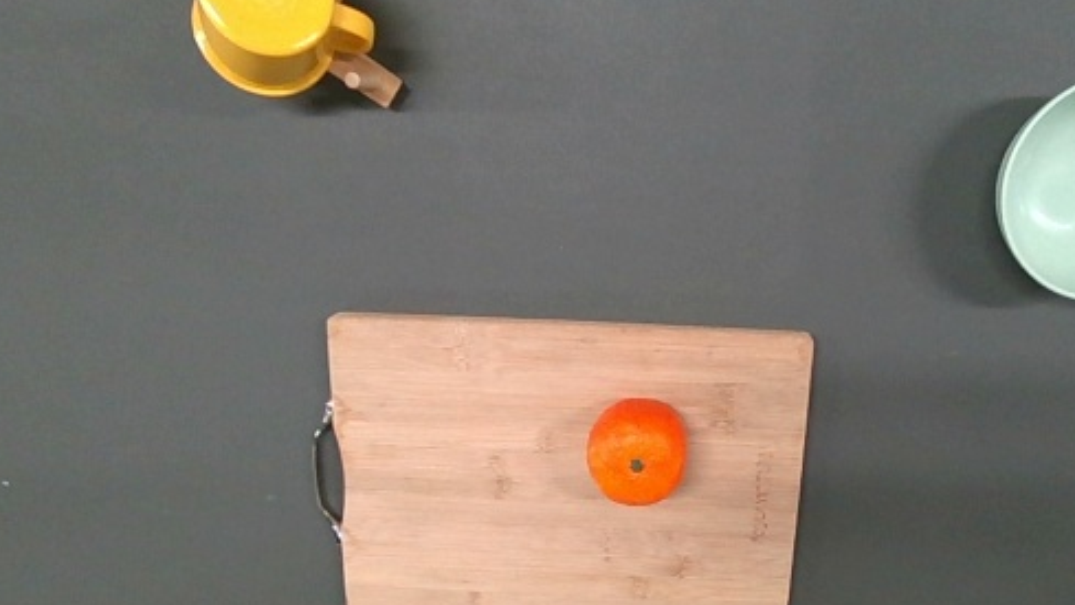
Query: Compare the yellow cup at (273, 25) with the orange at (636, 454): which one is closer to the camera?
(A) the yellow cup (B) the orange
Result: A
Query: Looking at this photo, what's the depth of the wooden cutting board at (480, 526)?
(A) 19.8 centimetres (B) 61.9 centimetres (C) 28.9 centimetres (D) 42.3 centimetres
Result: B
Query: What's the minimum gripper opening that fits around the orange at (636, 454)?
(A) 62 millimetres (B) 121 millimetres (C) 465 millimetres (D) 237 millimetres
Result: A
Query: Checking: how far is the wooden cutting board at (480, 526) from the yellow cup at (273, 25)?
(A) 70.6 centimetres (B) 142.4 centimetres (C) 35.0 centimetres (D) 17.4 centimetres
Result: C
